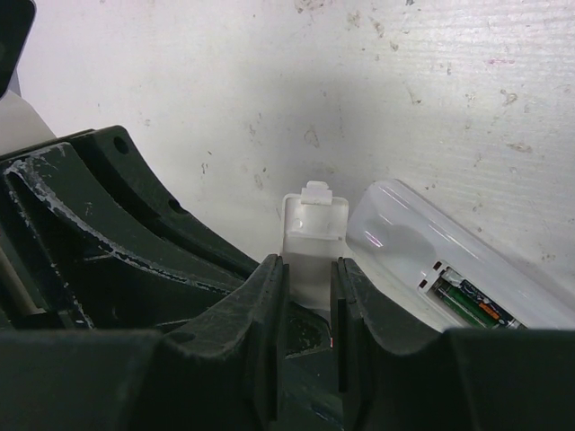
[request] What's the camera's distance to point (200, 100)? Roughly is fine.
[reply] ~31 centimetres.
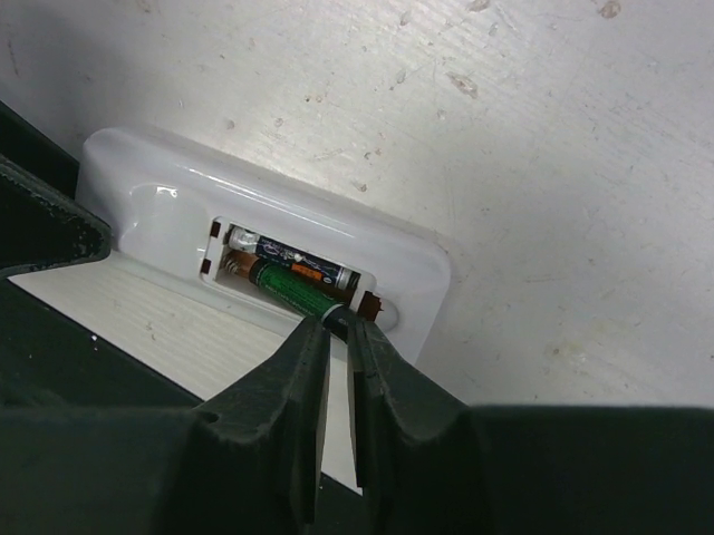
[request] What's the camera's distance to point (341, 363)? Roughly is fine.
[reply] ~19 centimetres.
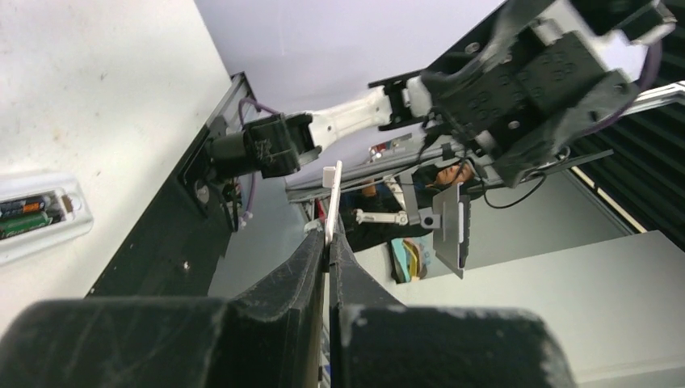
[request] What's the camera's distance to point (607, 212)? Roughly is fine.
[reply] ~301 centimetres.
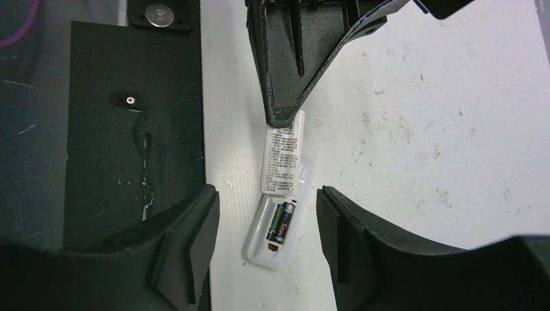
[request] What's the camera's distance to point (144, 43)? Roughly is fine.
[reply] ~32 centimetres.
